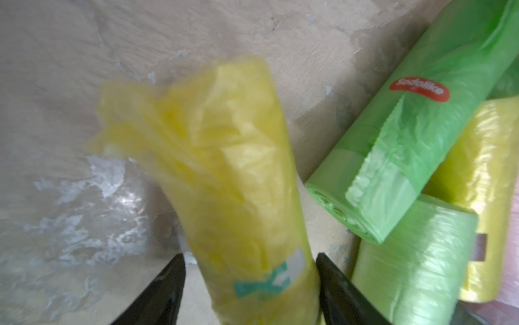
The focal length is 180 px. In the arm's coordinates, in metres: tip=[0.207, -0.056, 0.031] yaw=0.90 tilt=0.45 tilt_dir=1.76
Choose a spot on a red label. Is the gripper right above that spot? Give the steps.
Red label: at (420, 89)
Where the gripper would land: (243, 243)
Error right in the picture ≈ 0.083 m
Error up in the picture ≈ 0.082 m
Picture right, in the arm's axes = (cos(yaw), sin(yaw)) = (cos(0.90), sin(0.90)) = (0.622, 0.783)
Picture up, in the arm's axes = (-sin(yaw), cos(yaw)) = (-0.783, 0.622)
Move = error right × picture right + error up × picture up = 0.083 × (0.622, 0.783) + 0.082 × (-0.783, 0.622) = (-0.013, 0.116) m
Goal = tip + move = (0.207, -0.056) + (-0.013, 0.116) = (0.194, 0.060) m
Distance to move = √((-0.013)² + 0.116²) = 0.117 m
Lined up (within 0.02 m)? 0.117 ≥ 0.02, so no
